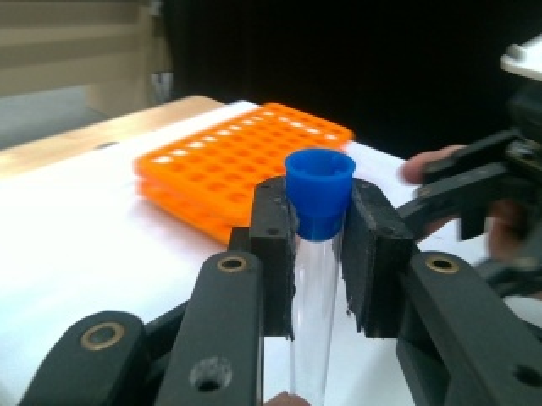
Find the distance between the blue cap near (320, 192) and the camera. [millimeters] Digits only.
94
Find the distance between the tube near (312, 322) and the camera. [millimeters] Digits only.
109
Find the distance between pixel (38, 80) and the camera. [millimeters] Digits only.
1443
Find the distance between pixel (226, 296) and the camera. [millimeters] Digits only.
65
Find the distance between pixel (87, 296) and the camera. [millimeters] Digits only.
260
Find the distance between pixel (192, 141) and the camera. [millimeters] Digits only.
377
